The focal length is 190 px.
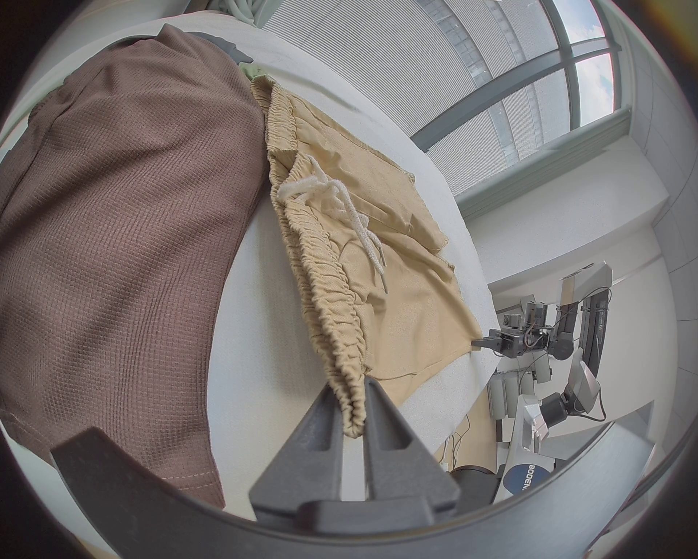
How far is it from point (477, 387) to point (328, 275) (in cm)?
52.3

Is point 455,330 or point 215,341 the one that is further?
point 455,330

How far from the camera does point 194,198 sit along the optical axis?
10.0cm

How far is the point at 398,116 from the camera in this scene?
104.6cm

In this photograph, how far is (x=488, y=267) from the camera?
5.712 ft

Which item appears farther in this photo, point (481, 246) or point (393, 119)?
point (481, 246)

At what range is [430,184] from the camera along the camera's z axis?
74.7 cm

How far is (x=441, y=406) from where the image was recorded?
23.9 cm

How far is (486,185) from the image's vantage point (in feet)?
4.75

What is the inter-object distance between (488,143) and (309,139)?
1.81m

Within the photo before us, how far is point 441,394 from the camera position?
249mm

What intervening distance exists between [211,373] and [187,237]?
0.09 m

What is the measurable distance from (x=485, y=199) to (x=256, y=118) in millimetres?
2209

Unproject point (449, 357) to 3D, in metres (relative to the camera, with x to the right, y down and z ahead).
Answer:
(0.177, 0.136, 0.291)

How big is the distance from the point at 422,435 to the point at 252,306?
0.26m

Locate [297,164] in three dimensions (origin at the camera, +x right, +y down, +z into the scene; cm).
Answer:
(-3.6, -8.2, 12.0)

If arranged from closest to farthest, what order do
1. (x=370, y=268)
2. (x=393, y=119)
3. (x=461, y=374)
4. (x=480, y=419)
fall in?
(x=370, y=268) → (x=461, y=374) → (x=393, y=119) → (x=480, y=419)

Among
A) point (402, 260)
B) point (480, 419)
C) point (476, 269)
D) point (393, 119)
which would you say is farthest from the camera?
point (480, 419)

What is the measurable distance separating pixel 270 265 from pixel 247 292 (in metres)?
0.03

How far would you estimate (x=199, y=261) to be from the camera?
10.1cm

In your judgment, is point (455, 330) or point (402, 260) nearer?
point (402, 260)

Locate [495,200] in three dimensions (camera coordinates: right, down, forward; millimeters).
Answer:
(1548, -836, 1579)

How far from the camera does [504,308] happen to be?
1965 millimetres
